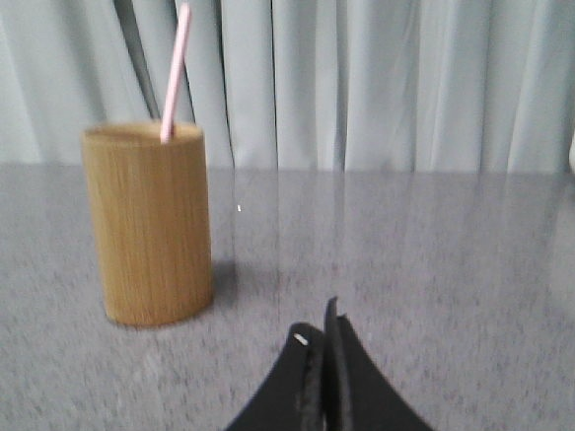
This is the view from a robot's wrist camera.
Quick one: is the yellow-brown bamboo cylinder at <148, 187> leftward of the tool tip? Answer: yes
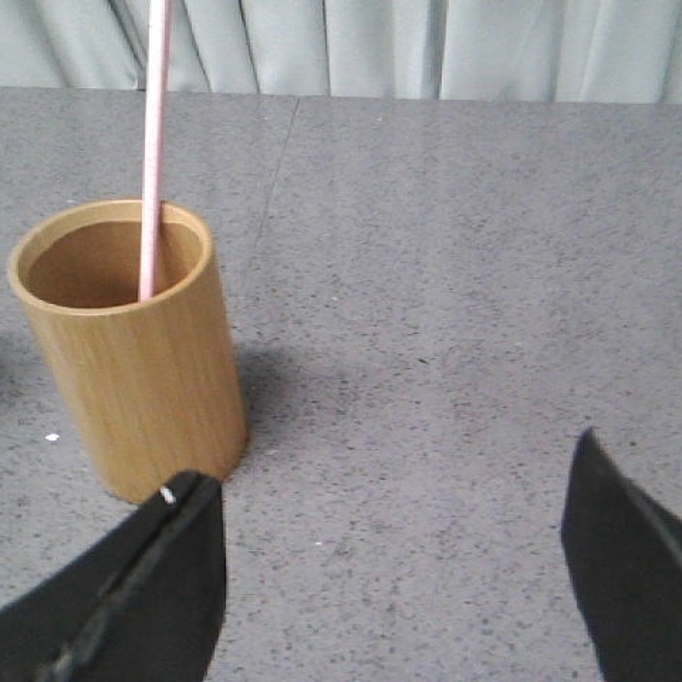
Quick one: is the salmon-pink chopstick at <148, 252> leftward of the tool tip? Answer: yes
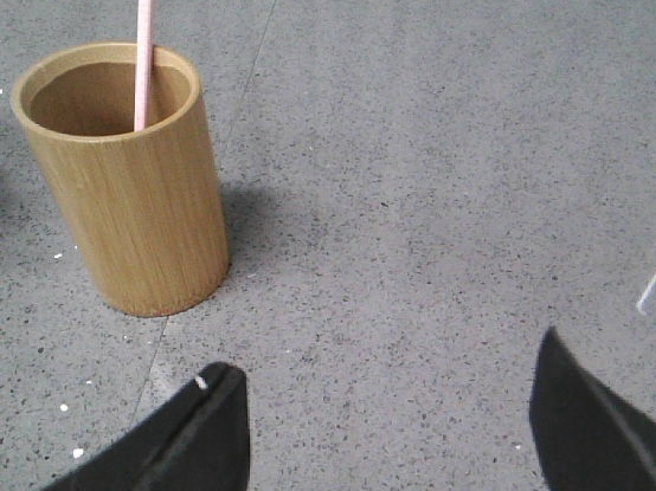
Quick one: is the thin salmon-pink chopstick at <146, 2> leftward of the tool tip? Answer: yes
